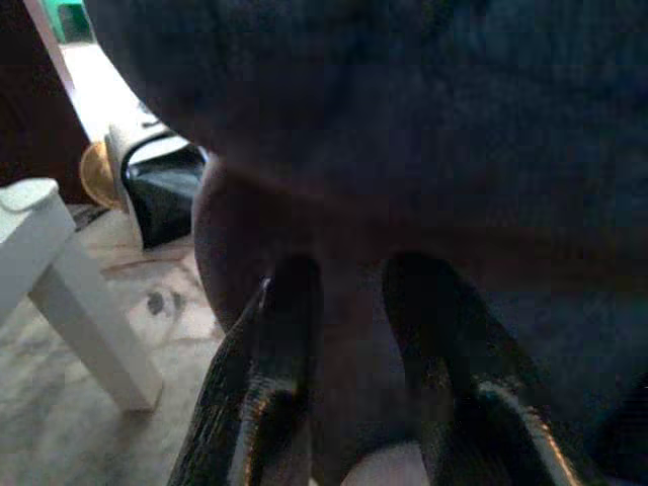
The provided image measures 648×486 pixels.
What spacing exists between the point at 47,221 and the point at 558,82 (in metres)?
0.440

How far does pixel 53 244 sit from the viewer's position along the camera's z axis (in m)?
0.391

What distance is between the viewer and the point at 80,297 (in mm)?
431

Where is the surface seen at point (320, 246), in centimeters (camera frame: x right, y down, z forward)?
(-0.1, 0.2, 12.3)

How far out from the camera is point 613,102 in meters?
0.064

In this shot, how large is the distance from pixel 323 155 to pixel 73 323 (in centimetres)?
47.7

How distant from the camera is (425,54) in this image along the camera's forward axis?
2.49 inches

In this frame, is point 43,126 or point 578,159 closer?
point 578,159

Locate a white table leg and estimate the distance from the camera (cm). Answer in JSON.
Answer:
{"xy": [77, 293], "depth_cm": 42.7}

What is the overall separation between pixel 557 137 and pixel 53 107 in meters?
1.002

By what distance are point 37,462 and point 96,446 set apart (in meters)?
0.077

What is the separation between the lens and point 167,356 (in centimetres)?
66.7

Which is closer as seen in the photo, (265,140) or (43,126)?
(265,140)

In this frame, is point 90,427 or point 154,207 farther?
point 154,207

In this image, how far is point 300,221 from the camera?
11.9 cm

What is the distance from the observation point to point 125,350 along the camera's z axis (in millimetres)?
525

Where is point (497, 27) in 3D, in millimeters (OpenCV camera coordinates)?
(26, -31, 60)

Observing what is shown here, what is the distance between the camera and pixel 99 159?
814mm

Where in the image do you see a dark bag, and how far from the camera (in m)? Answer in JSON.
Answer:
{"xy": [167, 182], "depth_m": 0.766}
